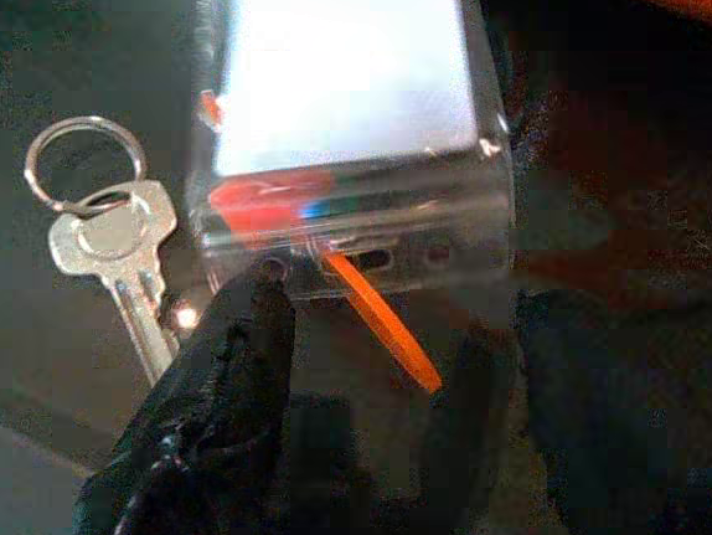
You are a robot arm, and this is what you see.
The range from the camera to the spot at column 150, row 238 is 0.121m.
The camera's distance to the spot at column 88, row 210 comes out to 0.121m.
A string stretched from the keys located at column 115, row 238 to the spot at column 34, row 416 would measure 0.042m.
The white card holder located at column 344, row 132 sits 0.107m from the camera.
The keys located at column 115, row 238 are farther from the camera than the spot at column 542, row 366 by 0.035m.
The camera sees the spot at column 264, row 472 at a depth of 0.071m.
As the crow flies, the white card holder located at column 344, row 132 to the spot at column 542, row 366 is 0.062m.
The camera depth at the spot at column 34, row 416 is 0.111m.
